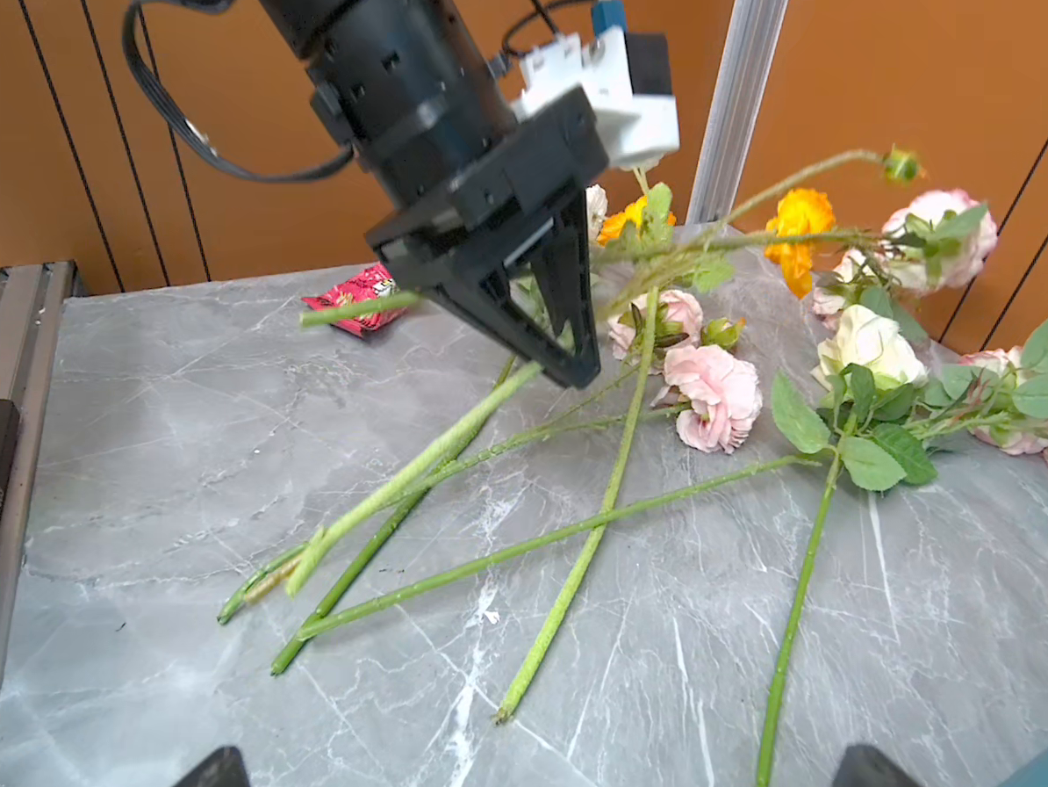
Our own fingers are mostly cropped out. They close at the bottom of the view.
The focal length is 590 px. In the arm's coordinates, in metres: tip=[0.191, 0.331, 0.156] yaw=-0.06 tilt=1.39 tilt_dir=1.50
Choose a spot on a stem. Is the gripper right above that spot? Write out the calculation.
Stem: pixel (782, 667)
Going straight down, the gripper lands: below the image
Error right in the image ≈ 0.127 m
Error up in the image ≈ 0.112 m
Image right, in the arm's axes = (cos(yaw), sin(yaw)) = (cos(-0.06), sin(-0.06)) = (0.998, -0.060)
Image up, in the arm's axes = (-sin(yaw), cos(yaw)) = (0.060, 0.998)
Move = error right * image right + error up * image up = 0.127 * (0.998, -0.060) + 0.112 * (0.060, 0.998) = (0.133, 0.104) m
New position = tip + move = (0.191, 0.331) + (0.133, 0.104) = (0.324, 0.435) m
Distance to move = sqrt(0.133^2 + 0.104^2) = 0.169 m
Lined up (within 0.02 m)? 0.169 >= 0.02, so no
